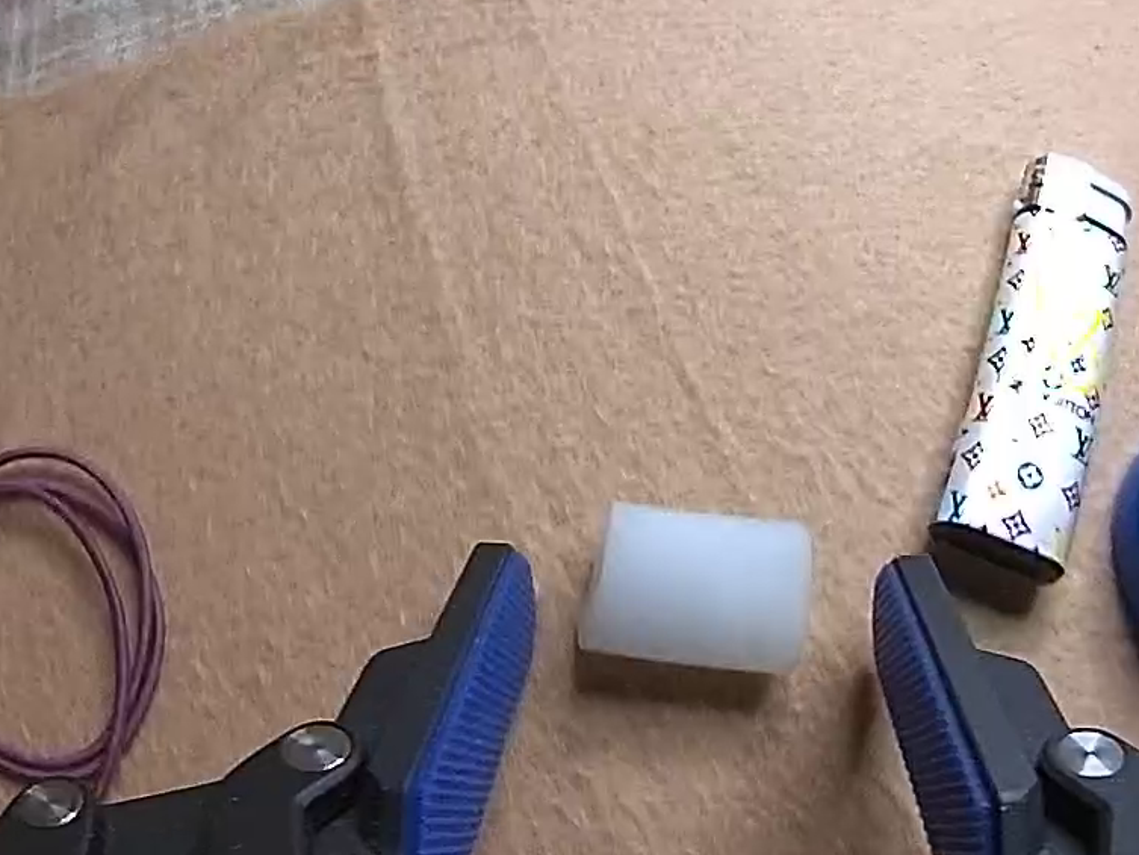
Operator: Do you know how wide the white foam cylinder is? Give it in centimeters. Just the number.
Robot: 2.2
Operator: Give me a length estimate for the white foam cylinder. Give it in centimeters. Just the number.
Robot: 3.1
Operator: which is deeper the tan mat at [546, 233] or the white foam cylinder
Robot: tan mat
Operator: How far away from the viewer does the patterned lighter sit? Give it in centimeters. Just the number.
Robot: 15.4
